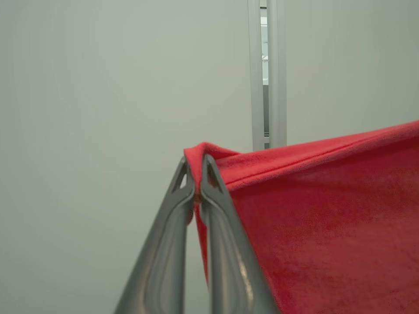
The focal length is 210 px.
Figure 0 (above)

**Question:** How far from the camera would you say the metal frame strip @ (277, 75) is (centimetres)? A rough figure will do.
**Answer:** Roughly 45 centimetres.

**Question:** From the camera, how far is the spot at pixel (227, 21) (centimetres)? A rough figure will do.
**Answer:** Roughly 43 centimetres.

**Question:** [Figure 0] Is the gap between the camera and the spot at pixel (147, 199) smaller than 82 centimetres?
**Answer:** Yep.

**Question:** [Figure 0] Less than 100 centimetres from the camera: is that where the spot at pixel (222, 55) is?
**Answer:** Yep.

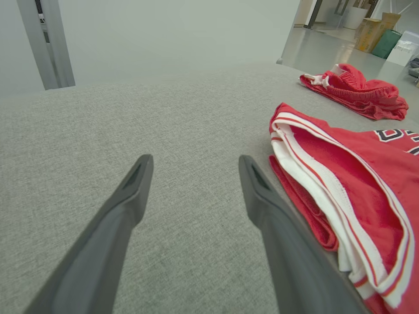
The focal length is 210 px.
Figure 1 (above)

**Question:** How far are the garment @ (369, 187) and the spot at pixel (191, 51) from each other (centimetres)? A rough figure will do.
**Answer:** Best guess: 68 centimetres.

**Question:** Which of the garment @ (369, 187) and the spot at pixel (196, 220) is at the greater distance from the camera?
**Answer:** The garment @ (369, 187) is further.

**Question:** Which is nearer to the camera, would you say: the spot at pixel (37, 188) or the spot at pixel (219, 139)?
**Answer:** Should be the spot at pixel (37, 188).

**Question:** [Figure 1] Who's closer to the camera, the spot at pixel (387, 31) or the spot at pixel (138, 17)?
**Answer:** The spot at pixel (138, 17).

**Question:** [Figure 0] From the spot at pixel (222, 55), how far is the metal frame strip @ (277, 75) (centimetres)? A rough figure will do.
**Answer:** Around 12 centimetres, point to point.

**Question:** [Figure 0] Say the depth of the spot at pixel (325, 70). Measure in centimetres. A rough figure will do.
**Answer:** Estimated at 48 centimetres.

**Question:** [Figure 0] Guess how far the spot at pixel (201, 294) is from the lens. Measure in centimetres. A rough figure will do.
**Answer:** Maybe 49 centimetres.

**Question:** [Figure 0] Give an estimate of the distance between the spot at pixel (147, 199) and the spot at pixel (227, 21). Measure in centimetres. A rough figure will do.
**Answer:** roughly 41 centimetres

